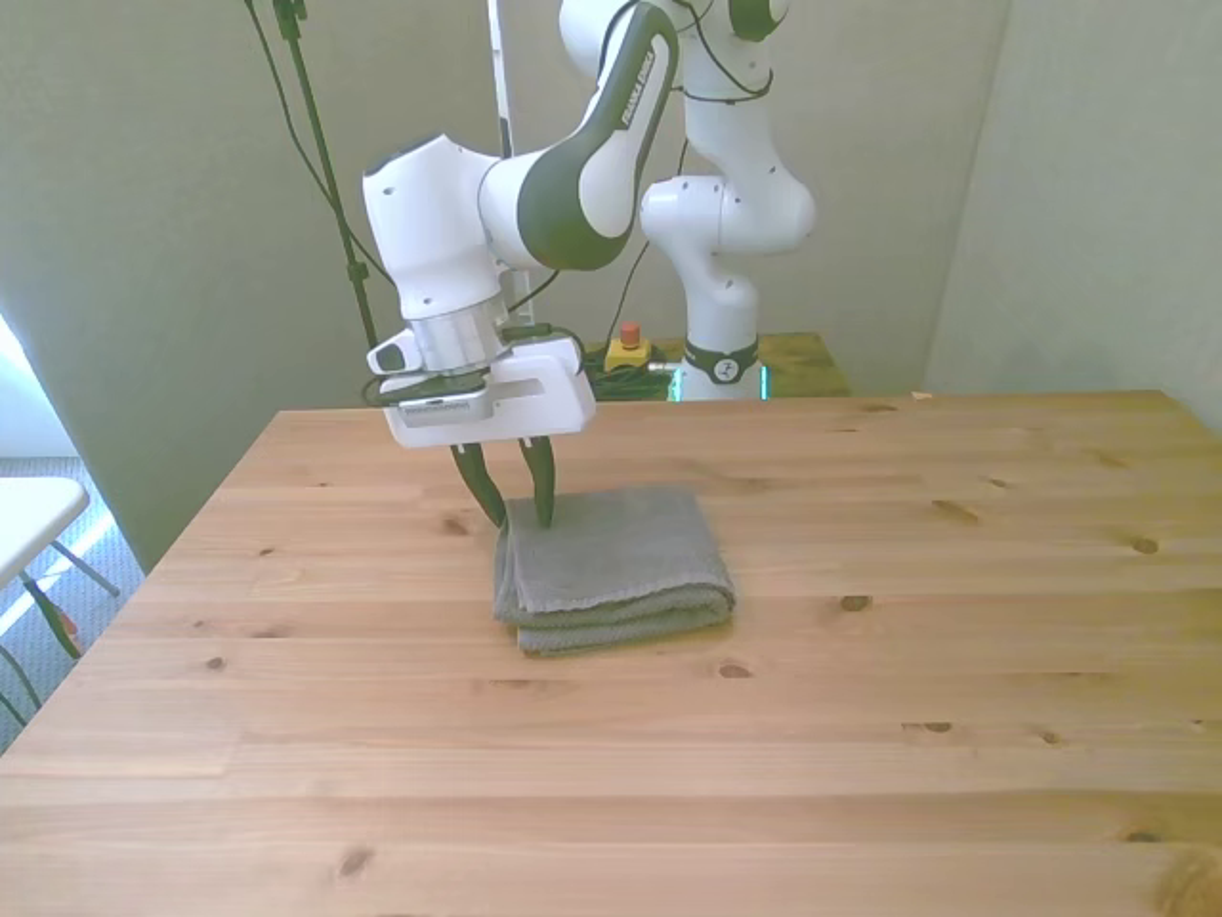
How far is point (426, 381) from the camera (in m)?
0.663
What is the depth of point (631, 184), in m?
0.606
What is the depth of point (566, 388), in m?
0.630
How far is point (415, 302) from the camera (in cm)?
60.9
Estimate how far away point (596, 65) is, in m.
0.692
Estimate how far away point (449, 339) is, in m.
0.614
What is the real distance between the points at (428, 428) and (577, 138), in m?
0.287
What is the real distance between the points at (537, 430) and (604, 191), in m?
0.207
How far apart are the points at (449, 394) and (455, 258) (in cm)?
12.9
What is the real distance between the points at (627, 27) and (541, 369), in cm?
29.5
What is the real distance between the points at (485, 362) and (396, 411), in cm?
11.4
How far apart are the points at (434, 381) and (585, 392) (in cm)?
13.6
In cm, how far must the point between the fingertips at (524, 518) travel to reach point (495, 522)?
2.8
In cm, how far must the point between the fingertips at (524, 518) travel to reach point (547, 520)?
3.4
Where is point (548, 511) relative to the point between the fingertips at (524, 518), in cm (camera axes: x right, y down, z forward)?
2.6, -0.9, -2.1
